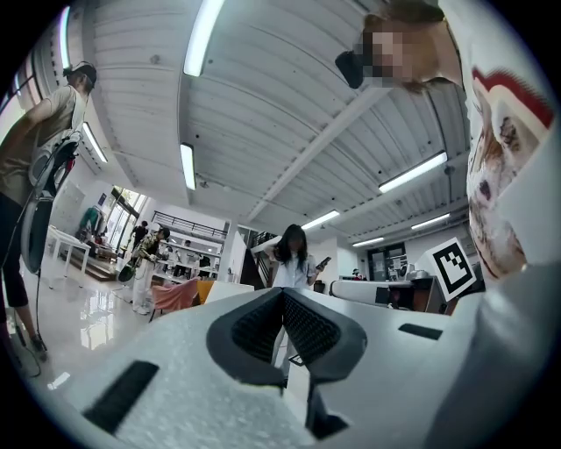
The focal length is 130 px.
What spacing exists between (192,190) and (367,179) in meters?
4.218

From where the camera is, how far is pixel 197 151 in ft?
6.621

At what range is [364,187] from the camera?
2.448 metres

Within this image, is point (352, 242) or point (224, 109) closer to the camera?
point (224, 109)

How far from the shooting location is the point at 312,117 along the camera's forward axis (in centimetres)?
142.9

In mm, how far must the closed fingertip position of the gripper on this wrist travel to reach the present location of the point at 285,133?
2092

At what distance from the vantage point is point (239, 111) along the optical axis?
1416mm

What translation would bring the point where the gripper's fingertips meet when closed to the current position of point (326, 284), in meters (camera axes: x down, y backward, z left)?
(2.324, -4.556, -1.834)

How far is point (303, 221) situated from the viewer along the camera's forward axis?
166.89 inches

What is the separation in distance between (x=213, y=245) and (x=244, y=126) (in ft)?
12.577

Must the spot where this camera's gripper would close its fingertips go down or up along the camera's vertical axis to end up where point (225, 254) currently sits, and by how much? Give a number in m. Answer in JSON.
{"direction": "down", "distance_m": 0.819}

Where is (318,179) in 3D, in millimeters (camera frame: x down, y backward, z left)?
(-871, -2470, -784)

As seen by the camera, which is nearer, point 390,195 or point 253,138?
point 253,138

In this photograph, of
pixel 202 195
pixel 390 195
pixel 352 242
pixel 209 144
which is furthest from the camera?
pixel 352 242

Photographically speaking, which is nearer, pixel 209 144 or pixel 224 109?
pixel 224 109

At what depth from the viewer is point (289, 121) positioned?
1.517 meters

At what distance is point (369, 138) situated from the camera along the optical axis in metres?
1.514

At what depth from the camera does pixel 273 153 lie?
6.748 feet

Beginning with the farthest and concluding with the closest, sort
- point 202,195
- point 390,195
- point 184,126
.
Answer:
point 202,195 > point 390,195 > point 184,126

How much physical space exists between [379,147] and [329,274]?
445.4 cm

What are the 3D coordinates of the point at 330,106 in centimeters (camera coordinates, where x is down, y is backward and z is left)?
(-144.6, -124.5, -64.2)

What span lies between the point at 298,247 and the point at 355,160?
181.3 cm

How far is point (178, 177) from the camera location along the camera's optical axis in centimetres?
265.9

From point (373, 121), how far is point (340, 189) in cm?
152.6

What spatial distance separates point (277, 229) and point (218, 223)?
119.34 inches

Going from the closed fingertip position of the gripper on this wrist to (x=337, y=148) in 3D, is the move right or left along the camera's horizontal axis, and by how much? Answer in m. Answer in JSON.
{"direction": "right", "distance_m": 0.893}

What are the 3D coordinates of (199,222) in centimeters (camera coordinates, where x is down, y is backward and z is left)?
(-5.1, -597.3, 395.3)
